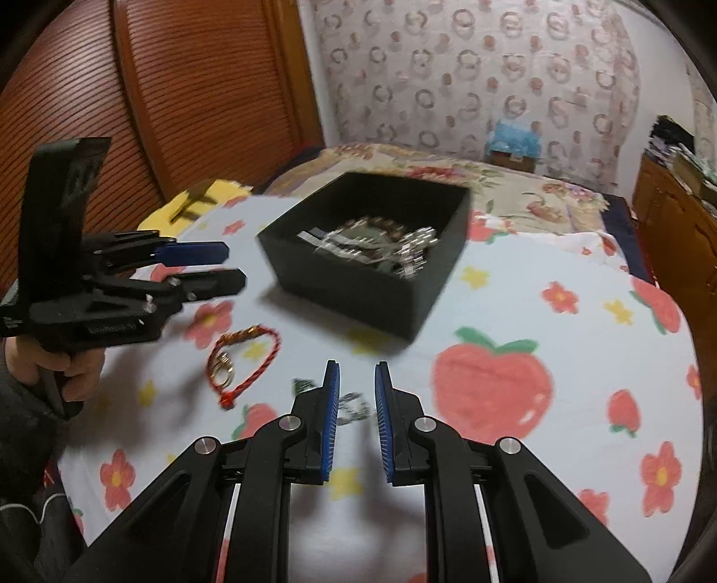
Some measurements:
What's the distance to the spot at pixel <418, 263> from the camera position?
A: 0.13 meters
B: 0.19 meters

B

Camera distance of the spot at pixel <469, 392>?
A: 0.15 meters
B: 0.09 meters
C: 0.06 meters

A

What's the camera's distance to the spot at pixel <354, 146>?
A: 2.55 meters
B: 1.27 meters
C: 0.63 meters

B

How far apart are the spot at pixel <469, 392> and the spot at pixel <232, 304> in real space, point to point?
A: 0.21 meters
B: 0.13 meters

A

